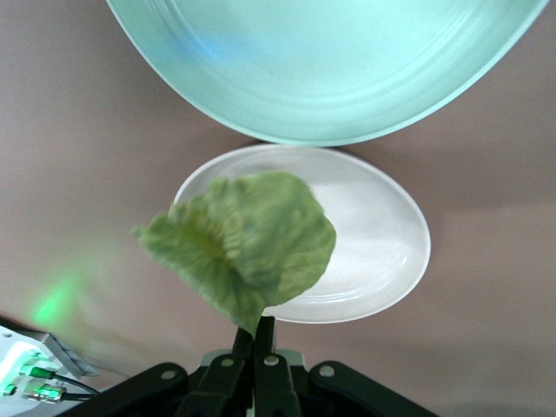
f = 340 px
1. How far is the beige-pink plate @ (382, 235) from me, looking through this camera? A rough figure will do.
about 0.26 m
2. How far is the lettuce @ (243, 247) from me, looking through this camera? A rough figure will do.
about 0.14 m
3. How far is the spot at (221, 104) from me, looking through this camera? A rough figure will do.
about 0.19 m
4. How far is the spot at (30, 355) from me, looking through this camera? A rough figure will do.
about 0.54 m
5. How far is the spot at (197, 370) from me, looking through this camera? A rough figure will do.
about 0.12 m
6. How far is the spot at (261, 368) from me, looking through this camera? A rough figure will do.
about 0.11 m
